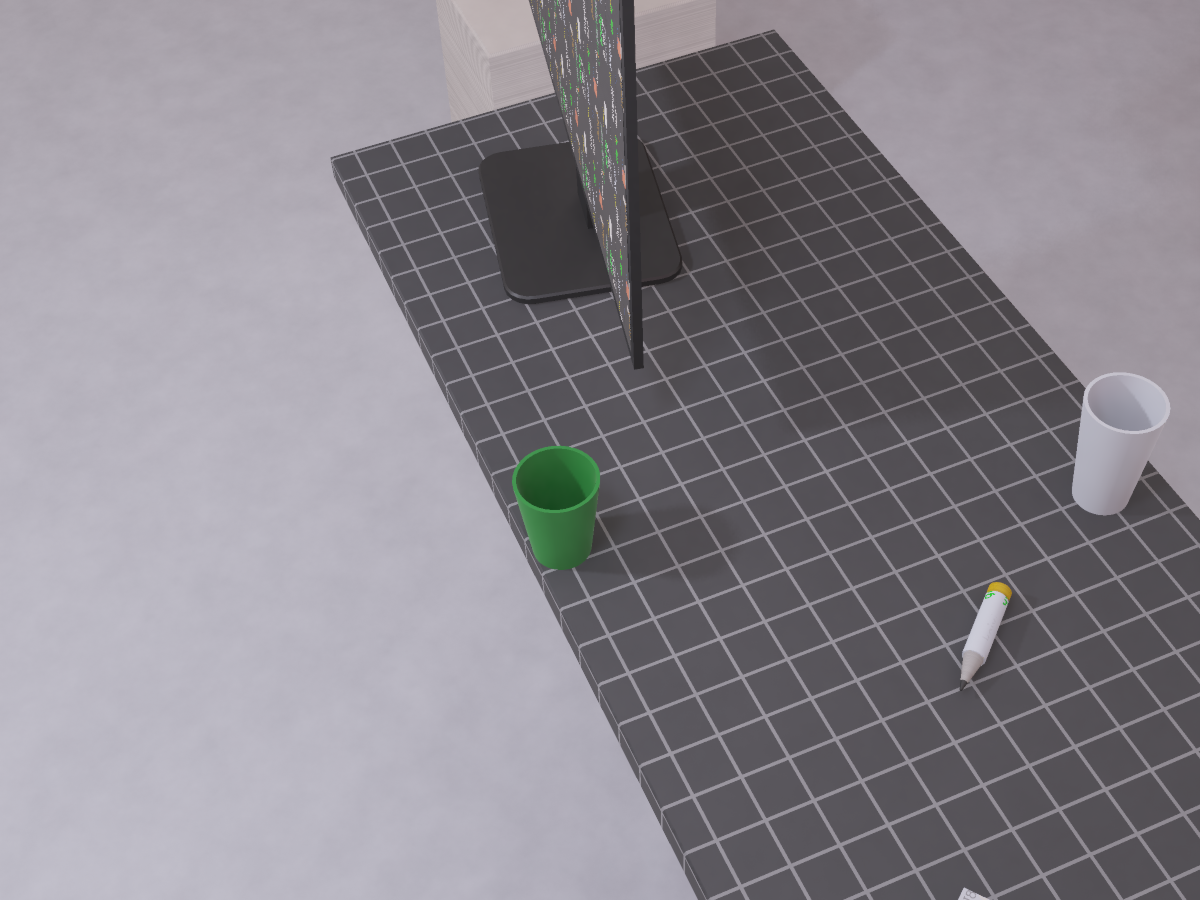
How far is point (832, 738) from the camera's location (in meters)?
1.230

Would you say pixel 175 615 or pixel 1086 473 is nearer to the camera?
pixel 1086 473

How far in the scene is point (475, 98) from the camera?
2472mm

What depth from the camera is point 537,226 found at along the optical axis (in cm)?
160.6

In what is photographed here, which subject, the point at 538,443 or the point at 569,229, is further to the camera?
the point at 569,229

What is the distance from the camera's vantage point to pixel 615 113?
1.206 metres

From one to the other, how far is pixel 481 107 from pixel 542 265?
954mm

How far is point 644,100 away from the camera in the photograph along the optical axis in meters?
1.746

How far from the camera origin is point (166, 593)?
2.165 metres

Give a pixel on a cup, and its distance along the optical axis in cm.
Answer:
[1112,449], 129.0 cm

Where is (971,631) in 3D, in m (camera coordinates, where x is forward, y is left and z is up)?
(1.273, -0.284, -0.139)

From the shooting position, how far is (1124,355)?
93.75 inches

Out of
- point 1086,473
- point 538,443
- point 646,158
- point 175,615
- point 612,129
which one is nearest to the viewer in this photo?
point 612,129

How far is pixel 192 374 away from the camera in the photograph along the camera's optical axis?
2.427 metres

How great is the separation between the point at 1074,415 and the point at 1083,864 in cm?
42.6

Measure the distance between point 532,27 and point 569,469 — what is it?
1.202 metres

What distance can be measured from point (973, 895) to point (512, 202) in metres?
0.817

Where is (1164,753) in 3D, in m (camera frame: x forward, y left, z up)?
(1.212, -0.410, -0.220)
